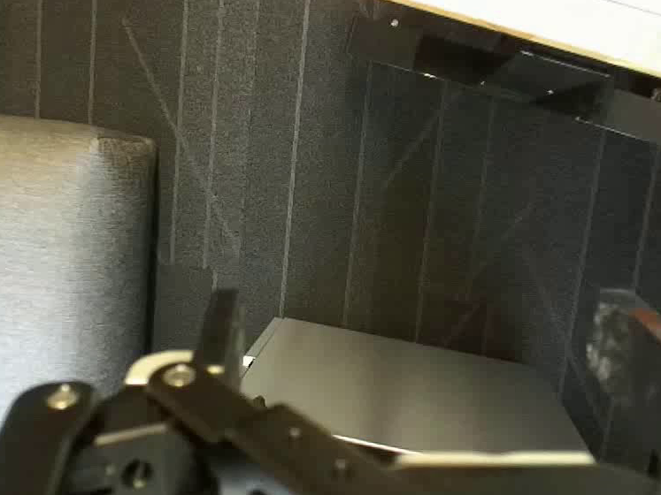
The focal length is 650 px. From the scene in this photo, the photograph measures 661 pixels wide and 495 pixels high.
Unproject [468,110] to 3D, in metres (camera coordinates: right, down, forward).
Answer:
(0.274, -0.275, 1.315)

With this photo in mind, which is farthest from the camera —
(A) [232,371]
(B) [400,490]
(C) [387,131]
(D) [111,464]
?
(C) [387,131]

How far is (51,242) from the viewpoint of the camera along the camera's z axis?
107.1 centimetres

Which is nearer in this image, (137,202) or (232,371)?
(232,371)

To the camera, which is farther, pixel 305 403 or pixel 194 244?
pixel 194 244

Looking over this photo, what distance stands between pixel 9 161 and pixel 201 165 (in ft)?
1.396

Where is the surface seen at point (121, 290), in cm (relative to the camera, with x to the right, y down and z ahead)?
(-39.8, 8.2, 121.4)

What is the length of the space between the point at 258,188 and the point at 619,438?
914mm

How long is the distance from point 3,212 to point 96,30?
0.510m

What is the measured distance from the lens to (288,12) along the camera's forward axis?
51.79 inches

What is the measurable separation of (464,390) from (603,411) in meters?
0.367

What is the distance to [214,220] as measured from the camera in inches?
55.60

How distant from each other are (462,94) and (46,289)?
86.7cm

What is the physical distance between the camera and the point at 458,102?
131.5 cm

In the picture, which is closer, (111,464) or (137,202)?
(111,464)

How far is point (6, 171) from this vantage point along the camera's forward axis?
41.47 inches

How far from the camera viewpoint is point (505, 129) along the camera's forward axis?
131.4cm

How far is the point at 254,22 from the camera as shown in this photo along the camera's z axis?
4.354 feet

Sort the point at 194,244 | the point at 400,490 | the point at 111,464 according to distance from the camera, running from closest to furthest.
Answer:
the point at 400,490 → the point at 111,464 → the point at 194,244

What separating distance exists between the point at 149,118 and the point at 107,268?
399mm

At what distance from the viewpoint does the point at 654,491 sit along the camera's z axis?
0.270 feet

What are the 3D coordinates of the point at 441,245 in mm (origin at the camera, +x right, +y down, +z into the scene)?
(230, -5, 1365)

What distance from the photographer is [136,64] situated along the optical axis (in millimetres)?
1372
